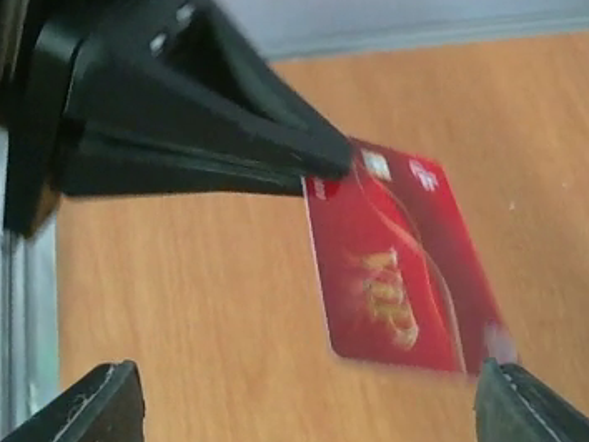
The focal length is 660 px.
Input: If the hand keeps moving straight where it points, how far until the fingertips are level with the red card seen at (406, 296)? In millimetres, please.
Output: It's 57 mm.
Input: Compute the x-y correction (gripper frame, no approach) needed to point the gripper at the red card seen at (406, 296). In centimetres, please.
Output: It's 2.3 cm to the right and 2.4 cm down in the gripper's frame.
